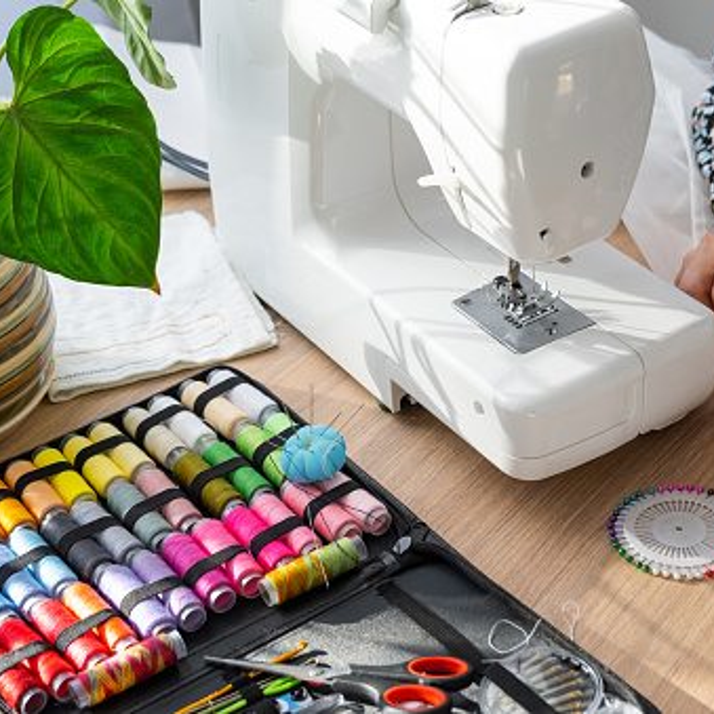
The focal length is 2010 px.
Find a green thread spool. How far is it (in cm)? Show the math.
Position in the image: (211, 487)
Edges: (177, 458), (226, 504)
Span in pixels = √((226 − 177)² + (504 − 458)²) = 67 px
Actual span ≈ 3.7 cm
Distance = focal length × actual span / span in pixels = 2010 × 3.7 / 67 = 111.0 cm
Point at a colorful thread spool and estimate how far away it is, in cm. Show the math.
Position in the image: (131, 668)
Edges: (76, 700), (182, 639)
Span in pixels = √((182 − 76)² + (700 − 639)²) = 122 px
Actual span ≈ 6.1 cm
Distance = focal length × actual span / span in pixels = 2010 × 6.1 / 122 = 100.5 cm
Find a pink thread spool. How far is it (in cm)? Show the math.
Position in the image: (234, 565)
Edges: (201, 521), (258, 595)
Span in pixels = √((258 − 201)² + (595 − 521)²) = 93 px
Actual span ≈ 4.9 cm
Distance = focal length × actual span / span in pixels = 2010 × 4.9 / 93 = 105.9 cm
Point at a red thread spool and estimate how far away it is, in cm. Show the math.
Position in the image: (41, 662)
Edges: (3, 622), (70, 696)
Span in pixels = √((70 − 3)² + (696 − 622)²) = 100 px
Actual span ≈ 5.0 cm
Distance = focal length × actual span / span in pixels = 2010 × 5.0 / 100 = 100.5 cm
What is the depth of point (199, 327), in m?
1.268
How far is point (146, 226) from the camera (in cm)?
102.6
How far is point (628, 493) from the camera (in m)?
1.137
